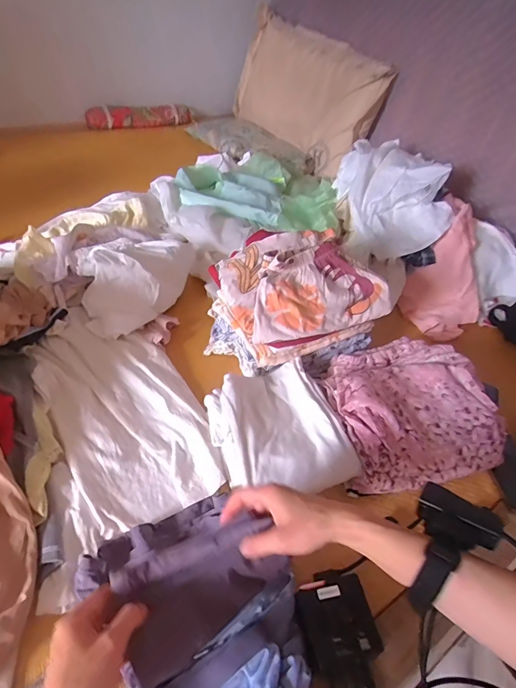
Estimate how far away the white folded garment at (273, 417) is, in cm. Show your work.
Endpoints: (271, 371), (321, 491)
Actual size ~ 19.6 cm
Apparent size = sqrt((321 - 271)**2 + (491 - 371)**2) = 130 px
Focal length ~ 400 px
Distance from the camera = focal length * actual size / apparent size = 400 * 19.6 / 130 = 60.3 cm
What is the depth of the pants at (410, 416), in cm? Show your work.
Endpoints: (349, 480), (507, 436)
Actual size ~ 26.5 cm
Apparent size = sqrt((507 - 349)**2 + (480 - 436)**2) = 164 px
Distance from the camera = focal length * actual size / apparent size = 400 * 26.5 / 164 = 64.6 cm
